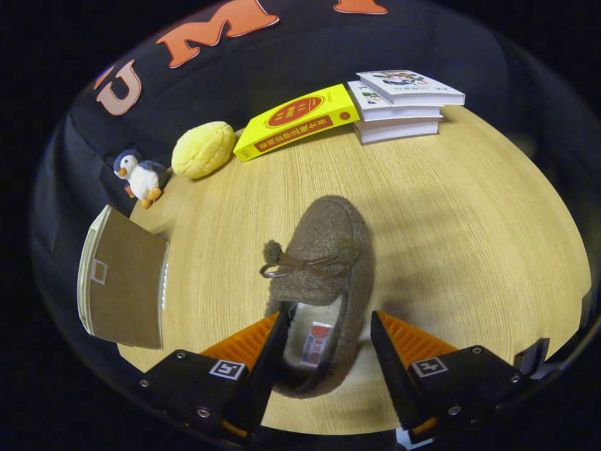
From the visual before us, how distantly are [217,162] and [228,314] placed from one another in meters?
0.366

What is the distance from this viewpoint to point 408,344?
0.271 feet

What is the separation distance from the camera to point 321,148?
14.02 inches

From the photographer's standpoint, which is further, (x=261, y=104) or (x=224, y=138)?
(x=261, y=104)

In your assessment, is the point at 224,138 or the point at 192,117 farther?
the point at 192,117

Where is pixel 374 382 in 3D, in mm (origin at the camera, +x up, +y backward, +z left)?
(-183, -138, -67)

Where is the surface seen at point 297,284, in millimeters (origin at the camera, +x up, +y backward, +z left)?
(-54, -160, 4)

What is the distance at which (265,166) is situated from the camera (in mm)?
387

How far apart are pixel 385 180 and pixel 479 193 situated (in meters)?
0.140

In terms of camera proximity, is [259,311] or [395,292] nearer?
[395,292]

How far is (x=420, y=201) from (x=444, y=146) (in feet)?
0.504

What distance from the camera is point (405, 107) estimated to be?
0.843ft

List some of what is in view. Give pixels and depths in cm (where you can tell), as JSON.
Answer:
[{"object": "storage box", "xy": [122, 278]}, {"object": "yellow book", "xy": [296, 121], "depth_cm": 34.0}, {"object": "small penguin plush", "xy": [140, 176]}, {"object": "brown fleecy shoe", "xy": [323, 263], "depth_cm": 16.3}, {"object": "light wooden table", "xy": [473, 238], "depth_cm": 17.7}, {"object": "yellow lumpy plush", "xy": [203, 148], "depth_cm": 38.9}]

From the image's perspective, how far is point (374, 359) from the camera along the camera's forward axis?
154 mm

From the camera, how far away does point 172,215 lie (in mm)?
442

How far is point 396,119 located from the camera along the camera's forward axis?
0.911ft

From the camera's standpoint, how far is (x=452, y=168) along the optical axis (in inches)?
9.29

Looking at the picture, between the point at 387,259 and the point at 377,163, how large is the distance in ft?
0.579
